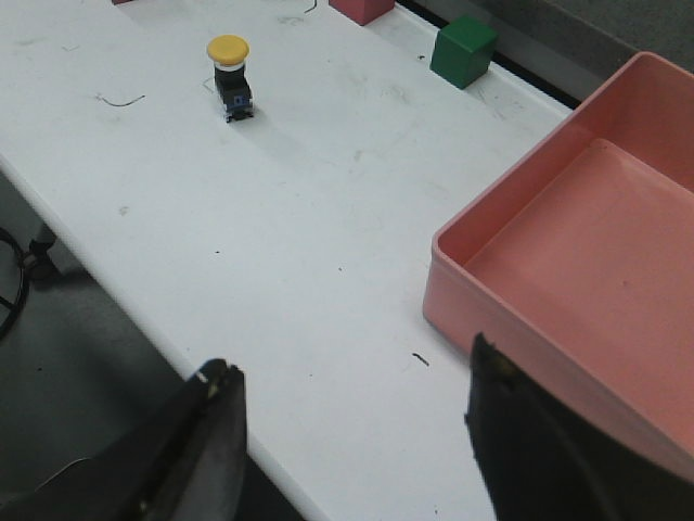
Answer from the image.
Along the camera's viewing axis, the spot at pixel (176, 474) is 3.0 inches out.
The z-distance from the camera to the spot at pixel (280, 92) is 22.8 inches.
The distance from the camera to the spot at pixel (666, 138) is 20.3 inches.
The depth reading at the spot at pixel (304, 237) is 18.9 inches.
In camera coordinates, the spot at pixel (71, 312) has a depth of 46.7 inches.
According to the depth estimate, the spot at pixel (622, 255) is 19.0 inches from the camera.
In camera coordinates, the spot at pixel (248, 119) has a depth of 21.8 inches.
